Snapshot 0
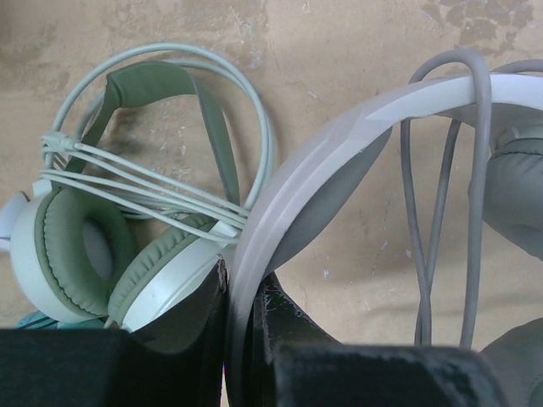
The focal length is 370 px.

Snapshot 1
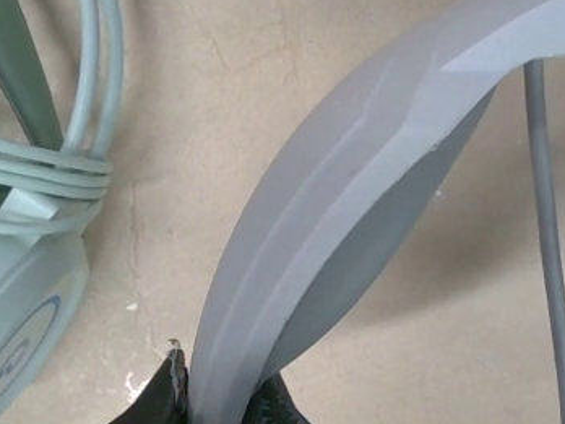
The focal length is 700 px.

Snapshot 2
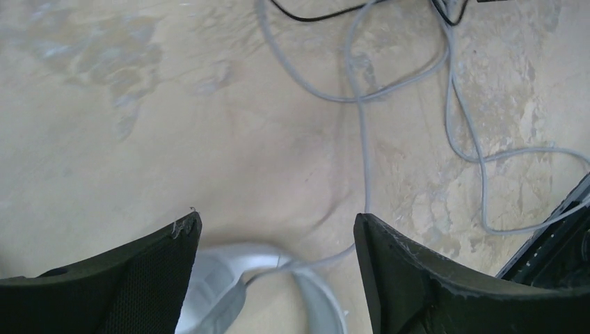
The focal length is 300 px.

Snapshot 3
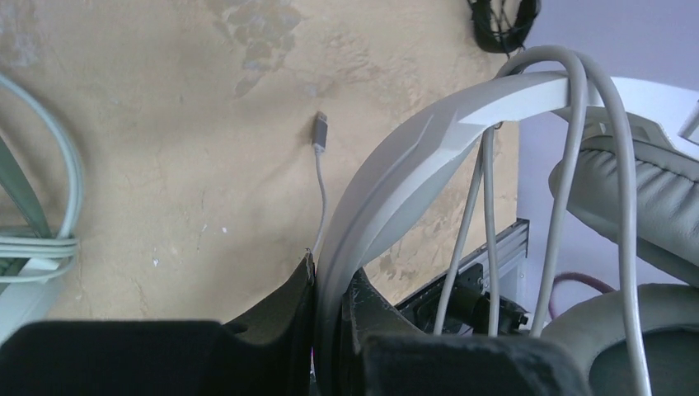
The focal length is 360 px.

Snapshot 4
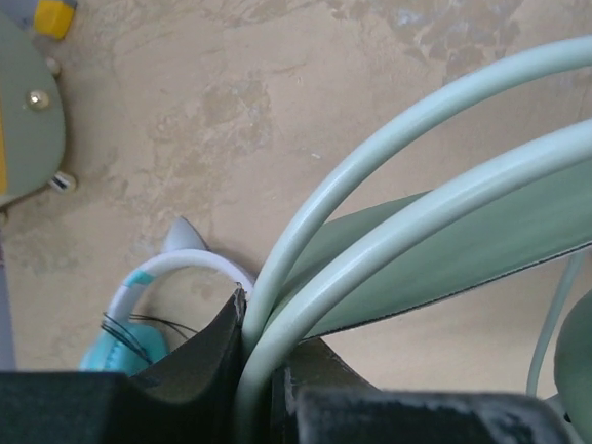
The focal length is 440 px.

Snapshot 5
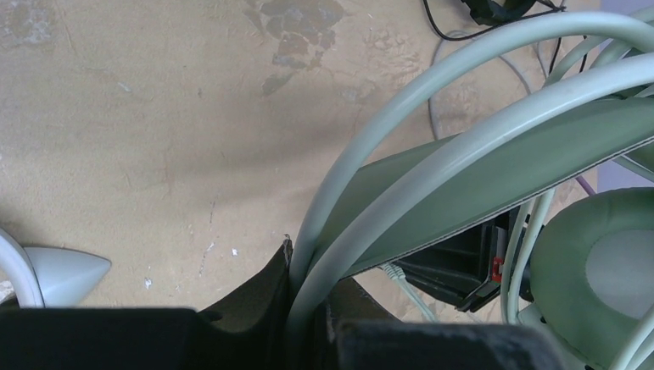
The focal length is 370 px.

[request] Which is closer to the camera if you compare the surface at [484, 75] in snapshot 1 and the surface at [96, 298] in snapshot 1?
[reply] The surface at [484, 75] in snapshot 1.
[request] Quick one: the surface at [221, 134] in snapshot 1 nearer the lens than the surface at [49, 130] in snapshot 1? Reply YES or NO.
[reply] NO
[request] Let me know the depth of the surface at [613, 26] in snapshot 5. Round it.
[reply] About 4 inches.
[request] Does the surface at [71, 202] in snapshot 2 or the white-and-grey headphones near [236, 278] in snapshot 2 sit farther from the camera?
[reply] My answer is the surface at [71, 202] in snapshot 2.
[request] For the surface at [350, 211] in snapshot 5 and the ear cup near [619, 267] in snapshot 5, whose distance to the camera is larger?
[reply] My answer is the ear cup near [619, 267] in snapshot 5.
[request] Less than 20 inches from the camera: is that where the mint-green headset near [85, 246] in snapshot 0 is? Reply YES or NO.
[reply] YES
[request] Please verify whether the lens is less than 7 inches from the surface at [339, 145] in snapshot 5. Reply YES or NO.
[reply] NO
